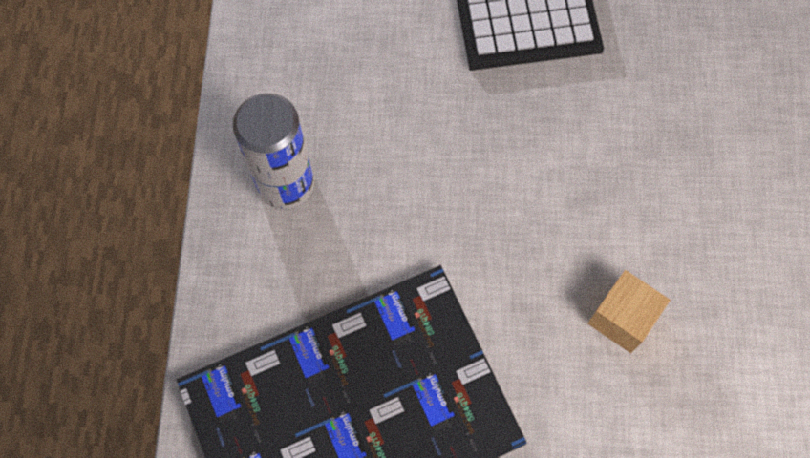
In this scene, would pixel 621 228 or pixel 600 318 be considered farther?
pixel 621 228

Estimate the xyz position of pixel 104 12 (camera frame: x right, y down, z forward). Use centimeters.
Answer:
(-61.3, -44.1, 196.3)

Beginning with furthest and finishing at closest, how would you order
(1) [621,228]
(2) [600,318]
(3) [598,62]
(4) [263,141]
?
1. (3) [598,62]
2. (1) [621,228]
3. (2) [600,318]
4. (4) [263,141]

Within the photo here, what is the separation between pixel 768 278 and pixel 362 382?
1.218ft

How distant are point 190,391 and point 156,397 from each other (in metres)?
0.94

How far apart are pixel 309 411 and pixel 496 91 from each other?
350 mm

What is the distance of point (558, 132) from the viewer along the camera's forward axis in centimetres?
90.4

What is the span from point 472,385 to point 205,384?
224 mm

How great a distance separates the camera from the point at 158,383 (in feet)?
5.60

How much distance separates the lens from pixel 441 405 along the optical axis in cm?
80.2

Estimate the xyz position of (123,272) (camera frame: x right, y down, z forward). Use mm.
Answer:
(-519, 80, 1777)

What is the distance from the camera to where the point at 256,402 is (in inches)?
31.67

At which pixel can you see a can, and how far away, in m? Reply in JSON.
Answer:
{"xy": [274, 150], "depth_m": 0.757}

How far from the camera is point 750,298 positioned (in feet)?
2.79

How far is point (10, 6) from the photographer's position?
1970 millimetres

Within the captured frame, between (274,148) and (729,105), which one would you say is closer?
(274,148)

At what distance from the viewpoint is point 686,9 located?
94.8 cm

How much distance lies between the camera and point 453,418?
0.80 meters
